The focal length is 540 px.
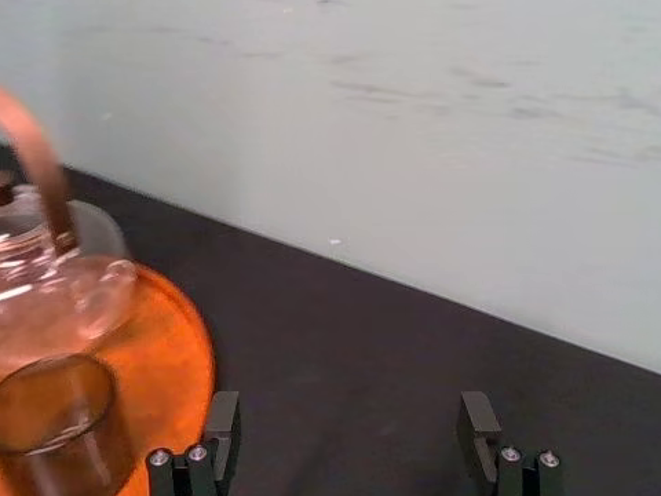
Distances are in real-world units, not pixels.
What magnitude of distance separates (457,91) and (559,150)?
81mm

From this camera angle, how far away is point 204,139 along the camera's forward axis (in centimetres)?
53.3

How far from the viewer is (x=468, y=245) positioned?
43.8cm

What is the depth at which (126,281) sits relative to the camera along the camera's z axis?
363mm

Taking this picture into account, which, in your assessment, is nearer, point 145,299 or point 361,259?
point 145,299

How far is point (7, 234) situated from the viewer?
349mm

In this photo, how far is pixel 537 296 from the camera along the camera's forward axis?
42.9 centimetres

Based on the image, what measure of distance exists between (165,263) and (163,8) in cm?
23.0

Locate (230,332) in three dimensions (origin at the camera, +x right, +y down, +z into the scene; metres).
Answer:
(-0.078, 0.066, 0.423)

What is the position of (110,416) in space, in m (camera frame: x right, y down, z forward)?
(-0.111, 0.085, 0.273)

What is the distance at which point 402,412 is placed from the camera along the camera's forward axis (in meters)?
0.360

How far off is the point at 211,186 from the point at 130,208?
0.329 feet

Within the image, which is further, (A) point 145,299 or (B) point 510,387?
(A) point 145,299

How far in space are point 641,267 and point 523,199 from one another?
93mm

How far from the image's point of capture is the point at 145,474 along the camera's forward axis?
313mm

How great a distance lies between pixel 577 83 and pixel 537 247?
124 millimetres

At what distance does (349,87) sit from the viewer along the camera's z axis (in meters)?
0.425

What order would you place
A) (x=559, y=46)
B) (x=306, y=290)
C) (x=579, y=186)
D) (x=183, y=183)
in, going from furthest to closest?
(x=183, y=183), (x=306, y=290), (x=579, y=186), (x=559, y=46)

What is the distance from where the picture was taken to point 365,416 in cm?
35.7

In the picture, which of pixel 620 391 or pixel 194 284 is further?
pixel 194 284

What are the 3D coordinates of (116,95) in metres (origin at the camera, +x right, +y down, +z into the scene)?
(-0.227, -0.161, 0.571)

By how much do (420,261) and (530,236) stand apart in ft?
0.321

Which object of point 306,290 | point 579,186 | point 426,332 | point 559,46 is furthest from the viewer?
point 306,290
